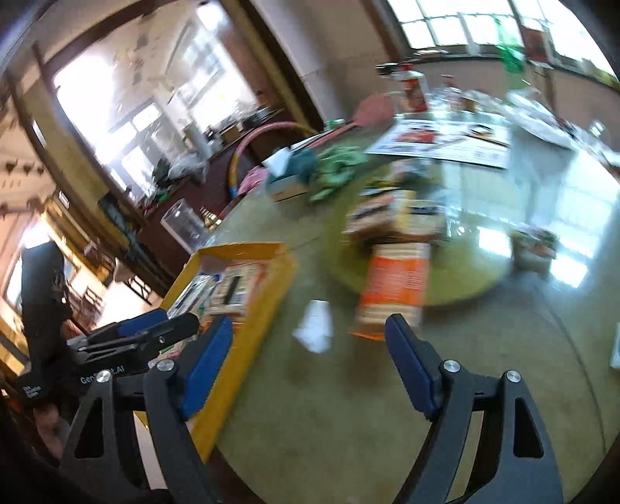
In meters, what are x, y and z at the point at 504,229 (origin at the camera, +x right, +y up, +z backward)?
(0.255, 0.034, -0.230)

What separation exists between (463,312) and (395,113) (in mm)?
685

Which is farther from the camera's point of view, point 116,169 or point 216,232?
point 116,169

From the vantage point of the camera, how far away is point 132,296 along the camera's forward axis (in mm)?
2669

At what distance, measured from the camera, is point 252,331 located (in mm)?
259

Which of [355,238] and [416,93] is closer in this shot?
[355,238]

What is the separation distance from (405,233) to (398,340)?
0.20 metres

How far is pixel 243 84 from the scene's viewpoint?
143.9 cm

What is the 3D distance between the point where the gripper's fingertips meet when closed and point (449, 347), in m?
0.17

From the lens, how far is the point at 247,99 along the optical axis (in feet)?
4.69

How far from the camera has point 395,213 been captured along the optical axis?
0.27 meters

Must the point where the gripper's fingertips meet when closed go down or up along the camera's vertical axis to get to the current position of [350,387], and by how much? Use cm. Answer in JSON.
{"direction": "down", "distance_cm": 10.3}

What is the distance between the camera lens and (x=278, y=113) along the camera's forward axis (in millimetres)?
1464

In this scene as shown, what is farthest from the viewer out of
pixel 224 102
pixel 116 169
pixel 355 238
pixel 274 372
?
pixel 116 169

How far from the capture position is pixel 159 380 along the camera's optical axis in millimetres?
62

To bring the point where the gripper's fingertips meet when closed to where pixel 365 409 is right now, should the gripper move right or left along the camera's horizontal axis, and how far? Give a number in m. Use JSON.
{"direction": "right", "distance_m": 0.057}

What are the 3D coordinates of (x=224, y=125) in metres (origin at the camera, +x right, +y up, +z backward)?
(-0.545, 0.859, -1.331)

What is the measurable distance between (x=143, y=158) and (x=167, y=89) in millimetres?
1515

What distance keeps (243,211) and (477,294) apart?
529 millimetres

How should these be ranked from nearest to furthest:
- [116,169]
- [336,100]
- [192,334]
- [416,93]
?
[192,334] < [416,93] < [336,100] < [116,169]

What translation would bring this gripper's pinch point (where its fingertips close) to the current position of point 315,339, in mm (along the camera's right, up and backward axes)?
(7, -51, -111)

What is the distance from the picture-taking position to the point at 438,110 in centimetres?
54.4

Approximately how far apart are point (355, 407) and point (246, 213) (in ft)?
1.58

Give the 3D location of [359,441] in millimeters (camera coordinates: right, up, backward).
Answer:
(51, -180, -177)

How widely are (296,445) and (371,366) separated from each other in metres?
0.12

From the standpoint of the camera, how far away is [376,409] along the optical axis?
0.638ft
